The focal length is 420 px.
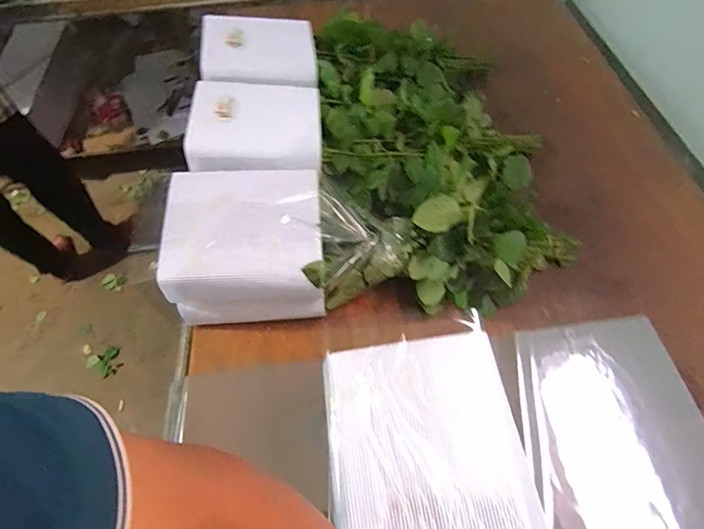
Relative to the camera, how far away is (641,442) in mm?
535

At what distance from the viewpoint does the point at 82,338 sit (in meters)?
1.325

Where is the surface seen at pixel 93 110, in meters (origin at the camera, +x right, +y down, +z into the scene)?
(-0.983, -0.586, 1.613)

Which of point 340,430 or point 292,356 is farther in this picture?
point 292,356

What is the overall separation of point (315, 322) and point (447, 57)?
2.078 ft

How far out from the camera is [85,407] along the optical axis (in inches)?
8.90

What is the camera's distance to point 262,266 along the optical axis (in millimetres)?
549

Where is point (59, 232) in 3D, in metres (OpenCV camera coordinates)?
(-1.080, -0.117, 1.566)

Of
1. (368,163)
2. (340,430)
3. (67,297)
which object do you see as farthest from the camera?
(67,297)

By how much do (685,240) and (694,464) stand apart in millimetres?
353

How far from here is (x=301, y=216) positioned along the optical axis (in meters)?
0.586

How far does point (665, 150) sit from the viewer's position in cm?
81.5

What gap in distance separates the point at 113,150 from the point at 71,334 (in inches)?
26.19

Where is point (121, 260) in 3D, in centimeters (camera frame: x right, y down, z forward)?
(-80.2, -1.5, 147.4)

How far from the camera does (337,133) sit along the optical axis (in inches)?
27.78

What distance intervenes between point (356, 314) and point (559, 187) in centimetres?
46.0

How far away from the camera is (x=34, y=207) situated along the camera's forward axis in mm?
1594

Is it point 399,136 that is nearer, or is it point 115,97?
point 399,136

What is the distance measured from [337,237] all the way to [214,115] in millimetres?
294

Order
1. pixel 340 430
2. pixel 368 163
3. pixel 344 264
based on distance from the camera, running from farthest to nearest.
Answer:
1. pixel 368 163
2. pixel 344 264
3. pixel 340 430

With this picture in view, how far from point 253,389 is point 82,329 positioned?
1012 millimetres

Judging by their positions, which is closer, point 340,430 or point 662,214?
point 340,430

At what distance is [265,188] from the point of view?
606mm
